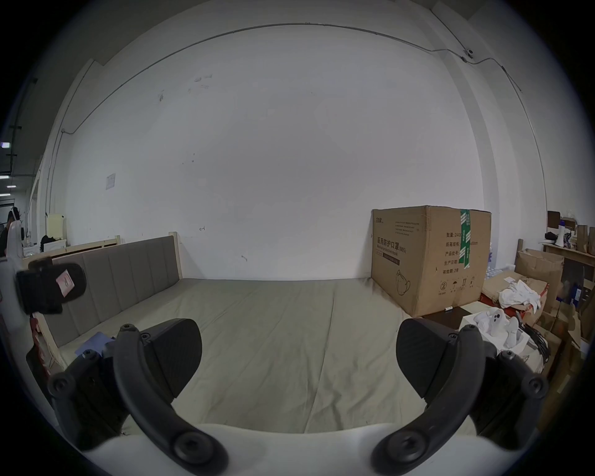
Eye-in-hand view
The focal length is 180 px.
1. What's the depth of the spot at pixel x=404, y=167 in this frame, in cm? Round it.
roughly 112 cm
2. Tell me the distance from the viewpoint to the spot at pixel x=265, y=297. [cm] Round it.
roughly 95 cm
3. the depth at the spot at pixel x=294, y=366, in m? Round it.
roughly 0.44 m
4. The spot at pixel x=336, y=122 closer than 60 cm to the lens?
no
